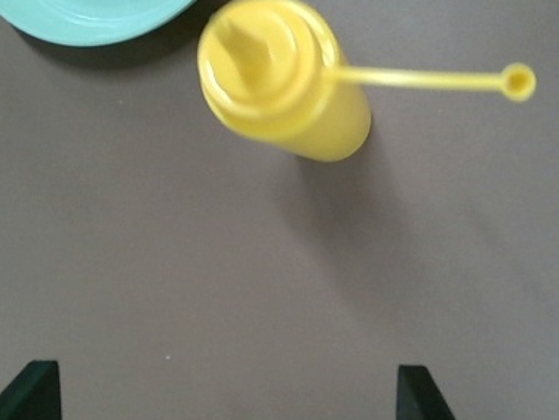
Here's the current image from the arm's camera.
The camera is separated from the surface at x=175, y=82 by 33.8 centimeters.
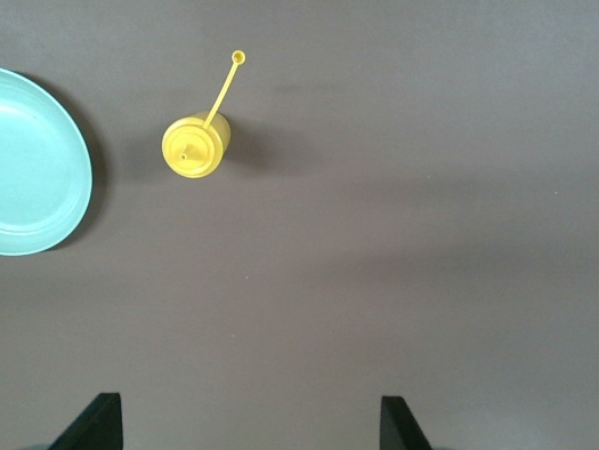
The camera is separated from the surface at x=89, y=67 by 45.4 centimeters.
